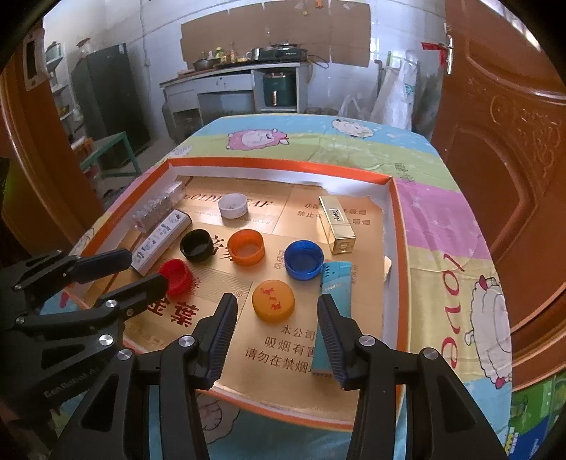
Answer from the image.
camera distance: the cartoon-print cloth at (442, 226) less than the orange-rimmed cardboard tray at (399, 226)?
No
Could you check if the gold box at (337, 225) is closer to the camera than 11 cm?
No
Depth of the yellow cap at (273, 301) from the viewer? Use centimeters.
14.4 cm or so.
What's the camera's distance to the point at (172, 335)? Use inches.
Approximately 5.6 in.
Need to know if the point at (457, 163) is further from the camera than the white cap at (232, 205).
Yes
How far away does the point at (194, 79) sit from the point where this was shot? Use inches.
I'd estimate 49.9 in.
